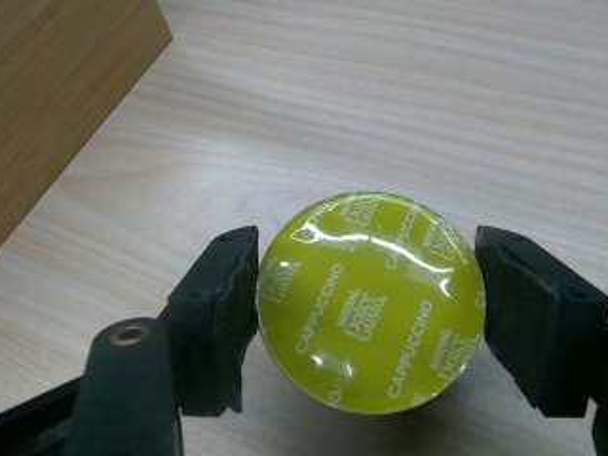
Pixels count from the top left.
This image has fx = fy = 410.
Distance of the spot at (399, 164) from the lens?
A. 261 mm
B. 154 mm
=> B. 154 mm
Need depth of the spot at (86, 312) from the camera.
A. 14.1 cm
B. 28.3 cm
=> A. 14.1 cm
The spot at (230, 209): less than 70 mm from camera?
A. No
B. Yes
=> A. No
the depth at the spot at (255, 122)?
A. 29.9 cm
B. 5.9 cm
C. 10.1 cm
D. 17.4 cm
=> D. 17.4 cm
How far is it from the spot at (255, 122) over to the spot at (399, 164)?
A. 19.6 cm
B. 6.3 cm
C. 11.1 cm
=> B. 6.3 cm
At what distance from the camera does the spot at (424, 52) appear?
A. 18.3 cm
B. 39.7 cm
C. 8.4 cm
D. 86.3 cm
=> A. 18.3 cm
